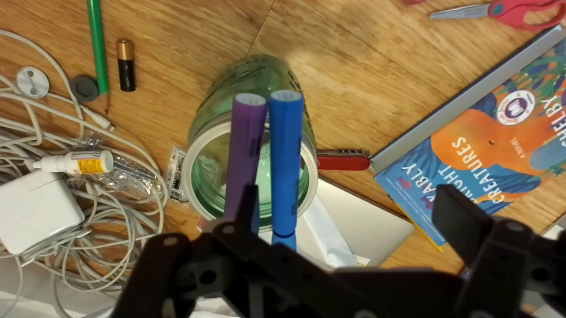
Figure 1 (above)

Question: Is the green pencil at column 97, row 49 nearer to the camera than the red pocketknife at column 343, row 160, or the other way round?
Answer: That would be the green pencil.

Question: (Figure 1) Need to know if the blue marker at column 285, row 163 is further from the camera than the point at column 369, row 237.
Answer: Nope

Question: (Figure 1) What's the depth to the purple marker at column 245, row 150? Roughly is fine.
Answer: It's about 173 mm away.

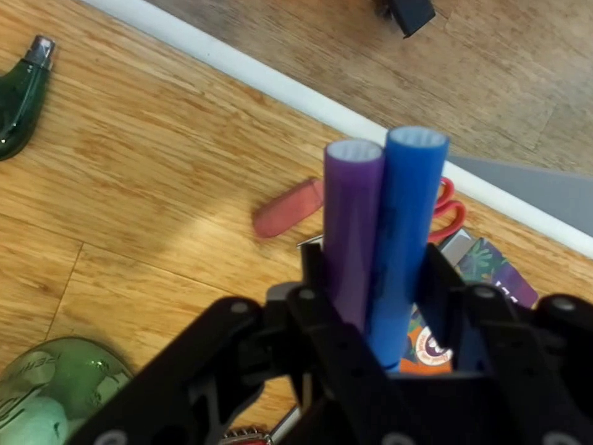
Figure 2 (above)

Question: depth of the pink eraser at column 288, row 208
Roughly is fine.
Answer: 310 mm or so.

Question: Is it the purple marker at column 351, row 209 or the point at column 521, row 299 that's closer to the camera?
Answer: Pretty sure it's the purple marker at column 351, row 209.

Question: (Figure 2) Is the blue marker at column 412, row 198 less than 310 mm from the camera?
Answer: Yep

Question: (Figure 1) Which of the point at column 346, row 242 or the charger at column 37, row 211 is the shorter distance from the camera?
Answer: The nearer one is the charger at column 37, row 211.

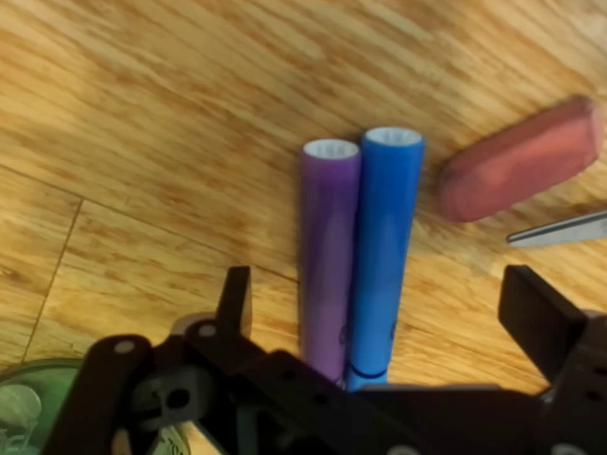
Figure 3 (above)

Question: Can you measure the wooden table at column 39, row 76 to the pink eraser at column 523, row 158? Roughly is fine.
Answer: roughly 140 mm

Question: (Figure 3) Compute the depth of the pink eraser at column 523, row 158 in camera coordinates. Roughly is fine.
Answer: About 141 mm.

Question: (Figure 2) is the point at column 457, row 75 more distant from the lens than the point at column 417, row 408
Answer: Yep

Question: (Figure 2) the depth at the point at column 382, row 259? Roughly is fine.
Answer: The point at column 382, row 259 sits about 148 mm away.

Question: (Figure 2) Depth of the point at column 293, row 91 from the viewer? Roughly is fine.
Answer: It's 311 mm away.

